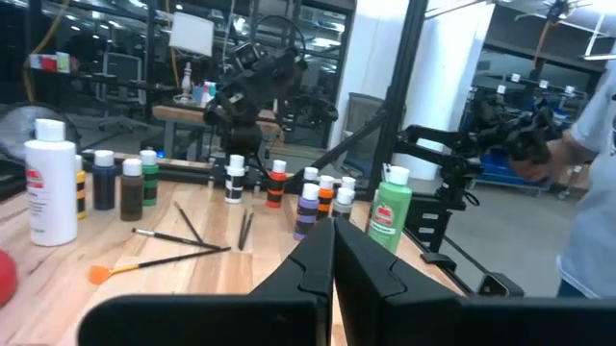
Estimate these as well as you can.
> The arm must reach the green bottle at (390, 208), starting from the thin brush at (101, 273); which direction across the image is that, left or right?
Right
> If the photo were cut vertically halfway between the green bottle at (390, 208) and the thin brush at (101, 273), would the thin brush at (101, 273) be on the left or right piece?
Left
